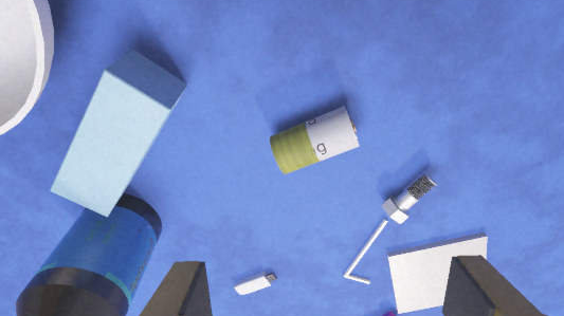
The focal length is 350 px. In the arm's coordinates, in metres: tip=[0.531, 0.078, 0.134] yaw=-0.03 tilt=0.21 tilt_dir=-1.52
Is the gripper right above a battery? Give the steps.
Battery: at (314, 141)
Spot straight below the gripper: (306, 126)
Gap right in the image ~ 0.004 m
Gap up in the image ~ -0.006 m
Image right, in the arm's axes = (cos(yaw), sin(yaw)) = (cos(-0.03), sin(-0.03)) = (1.000, -0.030)
Image up, in the arm's axes = (-sin(yaw), cos(yaw)) = (0.030, 1.000)
Move = gap right * image right + gap up * image up = 0.004 * (1.000, -0.030) + (-0.006) * (0.030, 1.000) = (0.004, -0.006) m
Goal = tip + move = (0.531, 0.078) + (0.004, -0.006) = (0.535, 0.072) m
Length of the move = sqrt(0.004**2 + (-0.006)**2) = 0.007 m
Lined up (within 0.02 m)? 0.007 < 0.02, so yes
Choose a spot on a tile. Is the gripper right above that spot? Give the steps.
Tile: at (429, 271)
Spot straight below the gripper: (306, 126)
Gap right in the image ~ 0.107 m
Gap up in the image ~ -0.143 m
Image right, in the arm's axes = (cos(yaw), sin(yaw)) = (cos(-0.03), sin(-0.03)) = (1.000, -0.030)
Image up, in the arm's axes = (-sin(yaw), cos(yaw)) = (0.030, 1.000)
Move = gap right * image right + gap up * image up = 0.107 * (1.000, -0.030) + (-0.143) * (0.030, 1.000) = (0.103, -0.146) m
Goal = tip + move = (0.531, 0.078) + (0.103, -0.146) = (0.634, -0.068) m
Length of the move = sqrt(0.103**2 + (-0.146)**2) = 0.179 m
Lined up (within 0.02 m)? 0.179 >= 0.02, so no
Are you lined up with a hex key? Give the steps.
Hex key: at (362, 253)
Spot straight below the gripper: (306, 126)
Gap right in the image ~ 0.048 m
Gap up in the image ~ -0.121 m
Image right, in the arm's axes = (cos(yaw), sin(yaw)) = (cos(-0.03), sin(-0.03)) = (1.000, -0.030)
Image up, in the arm's axes = (-sin(yaw), cos(yaw)) = (0.030, 1.000)
Move = gap right * image right + gap up * image up = 0.048 * (1.000, -0.030) + (-0.121) * (0.030, 1.000) = (0.044, -0.122) m
Goal = tip + move = (0.531, 0.078) + (0.044, -0.122) = (0.575, -0.044) m
Length of the move = sqrt(0.044**2 + (-0.122)**2) = 0.130 m
Lined up (within 0.02 m)? 0.130 >= 0.02, so no
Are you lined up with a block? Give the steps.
Block: at (116, 131)
Spot straight below the gripper: (306, 126)
Gap right in the image ~ -0.099 m
Gap up in the image ~ 0.010 m
Image right, in the arm's axes = (cos(yaw), sin(yaw)) = (cos(-0.03), sin(-0.03)) = (1.000, -0.030)
Image up, in the arm's axes = (-sin(yaw), cos(yaw)) = (0.030, 1.000)
Move = gap right * image right + gap up * image up = -0.099 * (1.000, -0.030) + 0.010 * (0.030, 1.000) = (-0.099, 0.013) m
Goal = tip + move = (0.531, 0.078) + (-0.099, 0.013) = (0.432, 0.091) m
Length of the move = sqrt((-0.099)**2 + 0.013**2) = 0.100 m
Lined up (within 0.02 m)? 0.100 >= 0.02, so no
